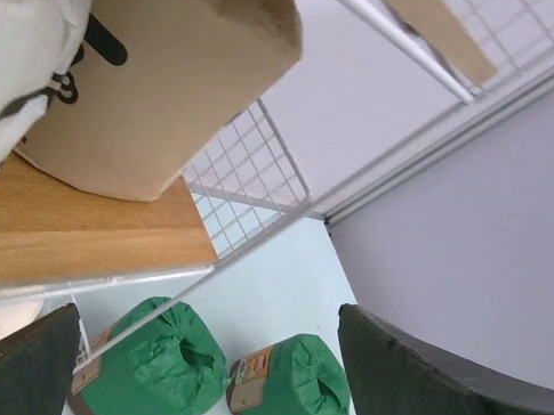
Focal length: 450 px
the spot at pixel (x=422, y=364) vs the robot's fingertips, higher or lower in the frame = lower
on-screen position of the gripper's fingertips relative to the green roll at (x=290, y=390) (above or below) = above
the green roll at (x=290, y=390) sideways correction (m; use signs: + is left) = -0.09
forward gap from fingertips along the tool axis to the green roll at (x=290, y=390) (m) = 0.12
